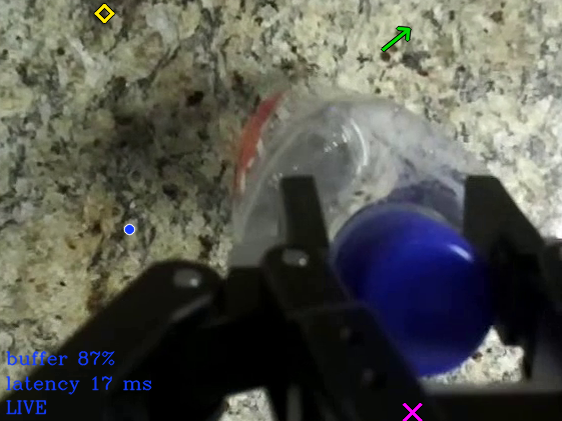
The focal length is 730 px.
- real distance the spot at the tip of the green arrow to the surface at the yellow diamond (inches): 5.0
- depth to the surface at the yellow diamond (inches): 11.6
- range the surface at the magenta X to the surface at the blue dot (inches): 9.7
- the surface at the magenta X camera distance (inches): 3.3
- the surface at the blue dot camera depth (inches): 12.5
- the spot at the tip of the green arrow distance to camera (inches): 12.1
